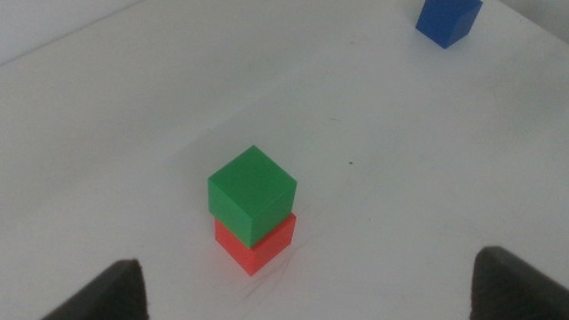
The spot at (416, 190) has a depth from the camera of 56 centimeters.
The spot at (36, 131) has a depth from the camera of 59 centimeters.
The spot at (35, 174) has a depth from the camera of 56 centimeters.
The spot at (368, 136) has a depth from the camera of 60 centimeters.
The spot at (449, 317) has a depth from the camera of 48 centimeters.
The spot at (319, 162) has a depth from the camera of 58 centimeters.
